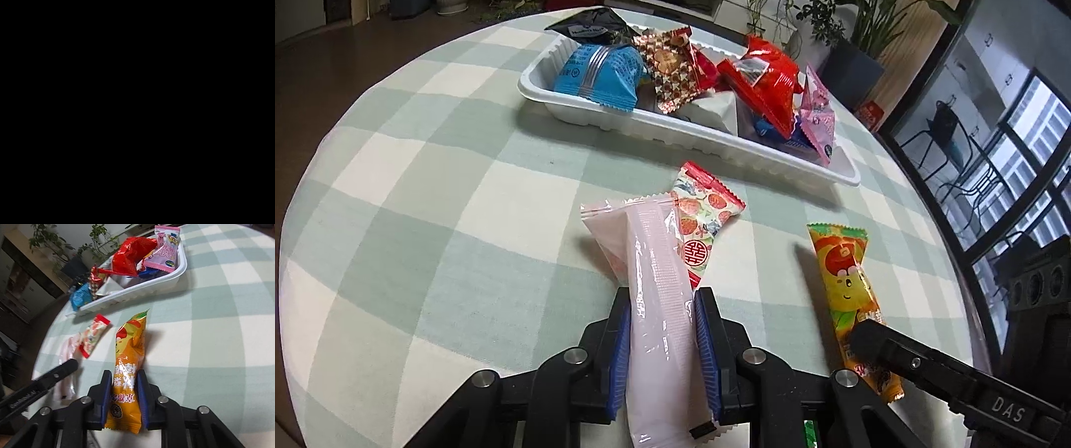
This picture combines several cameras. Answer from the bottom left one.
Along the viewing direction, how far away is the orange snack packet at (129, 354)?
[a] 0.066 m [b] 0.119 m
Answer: b
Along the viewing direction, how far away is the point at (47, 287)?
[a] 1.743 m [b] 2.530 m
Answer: b
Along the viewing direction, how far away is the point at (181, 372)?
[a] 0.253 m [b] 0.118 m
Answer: b
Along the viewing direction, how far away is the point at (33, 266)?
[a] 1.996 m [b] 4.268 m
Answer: a
